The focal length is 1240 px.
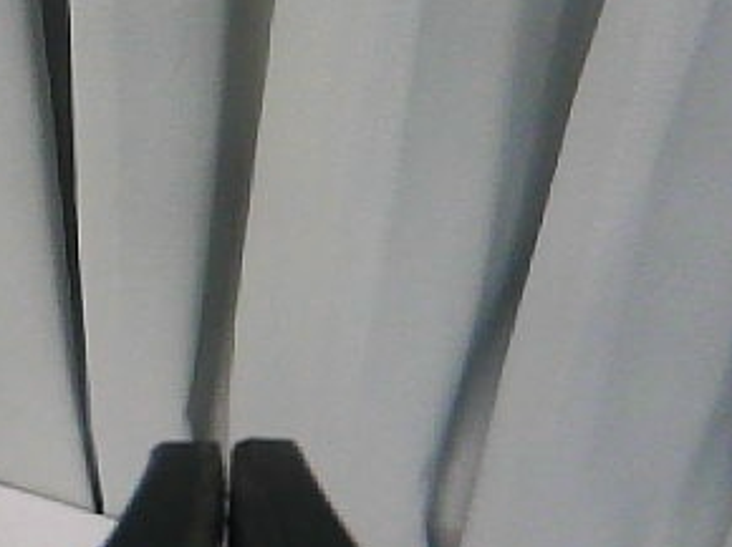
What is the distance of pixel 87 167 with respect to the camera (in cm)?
56.5

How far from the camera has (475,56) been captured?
503 millimetres

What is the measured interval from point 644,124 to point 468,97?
0.070m

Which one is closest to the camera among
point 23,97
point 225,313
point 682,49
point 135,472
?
point 682,49

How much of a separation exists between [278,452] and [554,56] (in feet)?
1.416

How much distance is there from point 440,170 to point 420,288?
6.1 centimetres

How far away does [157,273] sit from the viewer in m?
0.595

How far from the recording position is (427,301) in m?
0.568

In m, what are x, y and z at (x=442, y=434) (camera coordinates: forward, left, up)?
(0.624, -0.037, -0.079)

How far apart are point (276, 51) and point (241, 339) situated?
6.16 inches

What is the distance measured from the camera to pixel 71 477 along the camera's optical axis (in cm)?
72.6

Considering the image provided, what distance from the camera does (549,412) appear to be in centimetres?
57.7

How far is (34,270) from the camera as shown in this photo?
24.76 inches

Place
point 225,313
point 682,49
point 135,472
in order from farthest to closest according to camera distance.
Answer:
point 135,472, point 225,313, point 682,49

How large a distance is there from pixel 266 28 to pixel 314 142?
0.059m

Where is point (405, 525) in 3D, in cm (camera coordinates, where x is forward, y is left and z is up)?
(65.7, -1.9, -13.1)

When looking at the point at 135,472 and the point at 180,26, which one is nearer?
the point at 180,26

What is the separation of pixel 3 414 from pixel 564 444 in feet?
1.058

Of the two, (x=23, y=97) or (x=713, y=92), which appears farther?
(x=23, y=97)

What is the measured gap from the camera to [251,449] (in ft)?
0.360

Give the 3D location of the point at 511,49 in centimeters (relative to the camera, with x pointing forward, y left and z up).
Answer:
(50.7, -5.8, 9.0)

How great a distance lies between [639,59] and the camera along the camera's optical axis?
18.68 inches

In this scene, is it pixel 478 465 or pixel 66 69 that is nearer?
pixel 66 69
